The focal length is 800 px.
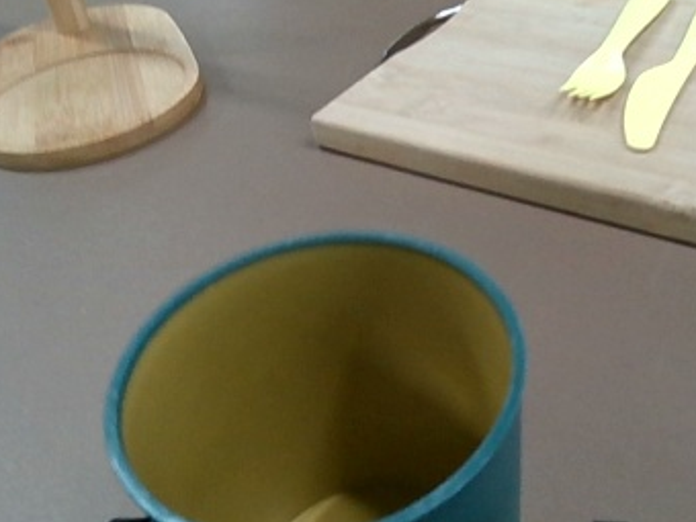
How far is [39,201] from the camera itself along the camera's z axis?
41.4cm

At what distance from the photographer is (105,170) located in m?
0.43

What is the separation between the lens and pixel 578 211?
13.19 inches

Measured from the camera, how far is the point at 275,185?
391mm

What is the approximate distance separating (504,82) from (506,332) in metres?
0.28

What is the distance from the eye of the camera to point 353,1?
572mm

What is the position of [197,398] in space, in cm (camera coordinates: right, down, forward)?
(-3.4, 3.1, 18.4)

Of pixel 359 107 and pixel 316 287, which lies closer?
pixel 316 287

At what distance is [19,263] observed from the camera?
1.225 ft

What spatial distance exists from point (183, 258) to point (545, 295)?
0.16m

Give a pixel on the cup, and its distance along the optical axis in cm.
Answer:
(320, 447), 22.4 cm

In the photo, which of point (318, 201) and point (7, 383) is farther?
point (318, 201)

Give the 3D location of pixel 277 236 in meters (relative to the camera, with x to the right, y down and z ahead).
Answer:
(-0.031, -0.011, 0.358)

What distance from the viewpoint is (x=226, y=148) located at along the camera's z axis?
428 mm

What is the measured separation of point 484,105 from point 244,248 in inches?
5.45

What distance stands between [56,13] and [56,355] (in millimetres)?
331

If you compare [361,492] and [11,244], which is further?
[11,244]

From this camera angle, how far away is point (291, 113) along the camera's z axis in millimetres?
450
